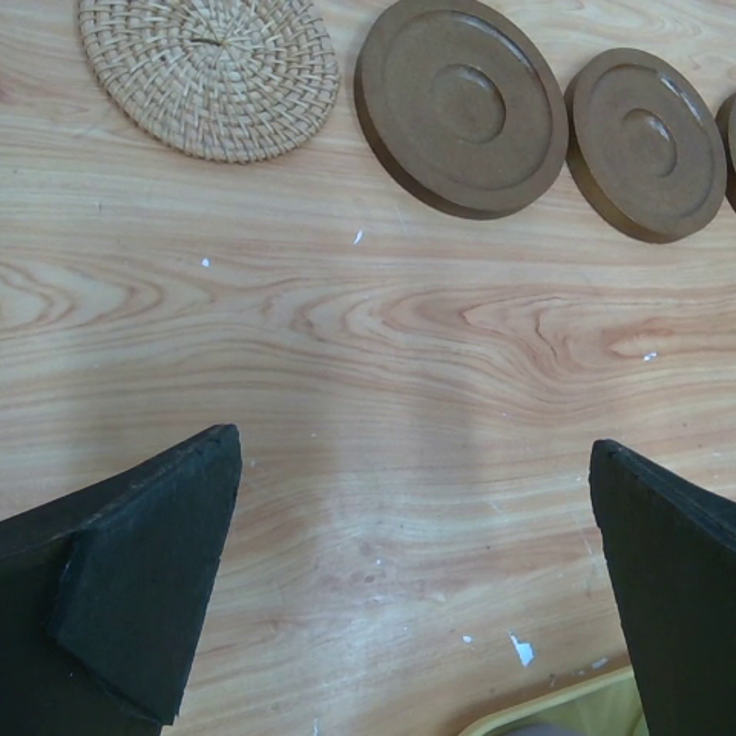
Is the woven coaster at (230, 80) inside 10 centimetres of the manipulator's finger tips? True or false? false
